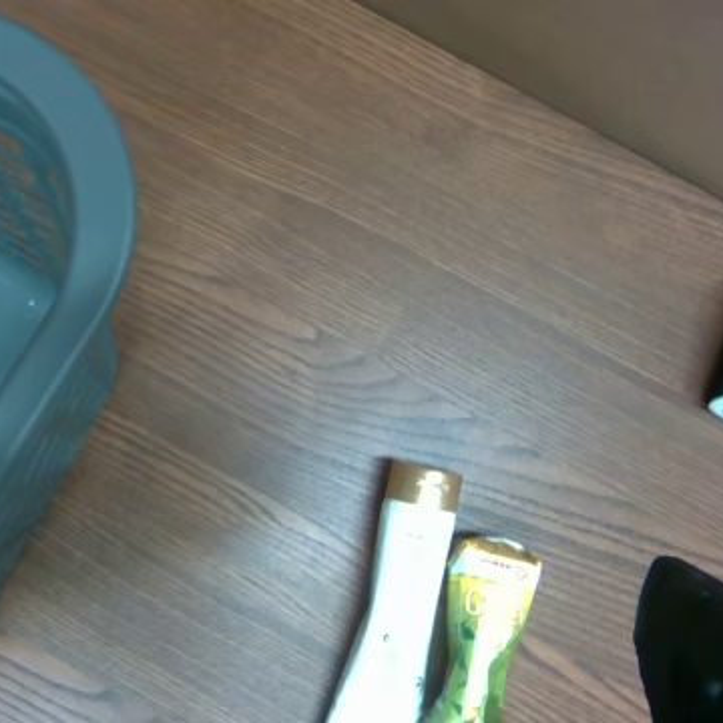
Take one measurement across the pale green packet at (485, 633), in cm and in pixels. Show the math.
Physical span ≈ 4.6 cm
Edge pixels: (445, 627), (519, 638)
Apparent span = √((519 − 445)² + (638 − 627)²) = 75 px
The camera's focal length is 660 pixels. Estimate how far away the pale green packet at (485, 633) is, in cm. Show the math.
Depth = focal length × physical span / apparent span = 660 × 4.6 / 75 = 40.5 cm
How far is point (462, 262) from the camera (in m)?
0.493
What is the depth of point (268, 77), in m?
0.504
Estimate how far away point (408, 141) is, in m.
0.504
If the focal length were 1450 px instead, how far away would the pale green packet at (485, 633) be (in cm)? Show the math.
Depth = focal length × physical span / apparent span = 1450 × 4.6 / 75 = 88.9 cm
